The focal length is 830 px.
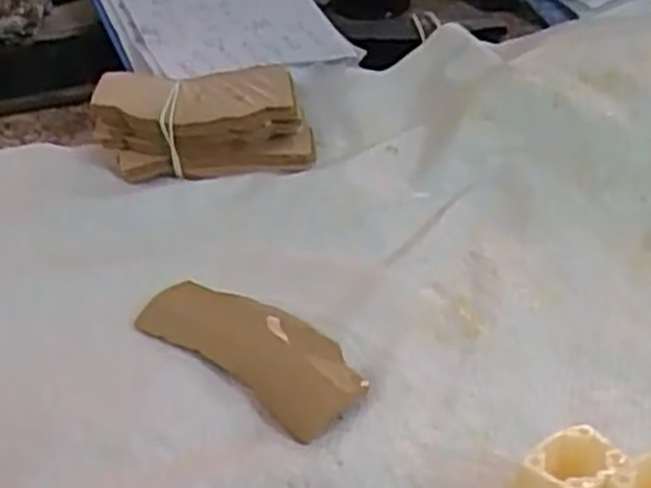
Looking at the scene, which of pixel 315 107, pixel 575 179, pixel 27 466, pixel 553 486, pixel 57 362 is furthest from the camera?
pixel 315 107

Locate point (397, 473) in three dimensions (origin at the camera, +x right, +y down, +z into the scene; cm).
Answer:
(2.8, 8.8, 32.0)

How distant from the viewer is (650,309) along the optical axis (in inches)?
15.80

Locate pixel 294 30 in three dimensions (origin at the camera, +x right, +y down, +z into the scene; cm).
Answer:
(-2.1, -14.6, 56.8)

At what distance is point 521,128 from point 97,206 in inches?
9.71

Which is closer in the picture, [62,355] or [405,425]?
[405,425]

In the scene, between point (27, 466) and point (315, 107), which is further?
point (315, 107)

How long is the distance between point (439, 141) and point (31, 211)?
238 mm

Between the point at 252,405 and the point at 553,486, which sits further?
the point at 252,405

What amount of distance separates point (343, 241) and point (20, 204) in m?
0.180

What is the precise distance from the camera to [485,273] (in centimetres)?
41.2

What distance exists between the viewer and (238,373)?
36.4cm

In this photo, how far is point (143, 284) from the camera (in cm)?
40.6

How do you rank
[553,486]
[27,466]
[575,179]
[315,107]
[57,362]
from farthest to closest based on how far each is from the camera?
[315,107] > [575,179] > [57,362] > [27,466] > [553,486]

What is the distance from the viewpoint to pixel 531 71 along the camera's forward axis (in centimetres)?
51.1

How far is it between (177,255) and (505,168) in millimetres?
192

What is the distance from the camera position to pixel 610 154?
0.471 meters

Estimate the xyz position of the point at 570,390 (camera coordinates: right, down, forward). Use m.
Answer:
(0.107, 0.064, 0.363)

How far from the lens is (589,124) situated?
483 millimetres

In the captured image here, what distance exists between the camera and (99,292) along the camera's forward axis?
1.332 feet

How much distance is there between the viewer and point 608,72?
0.511 metres

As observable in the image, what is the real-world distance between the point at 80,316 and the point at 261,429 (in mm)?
112

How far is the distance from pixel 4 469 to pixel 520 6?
53.5cm
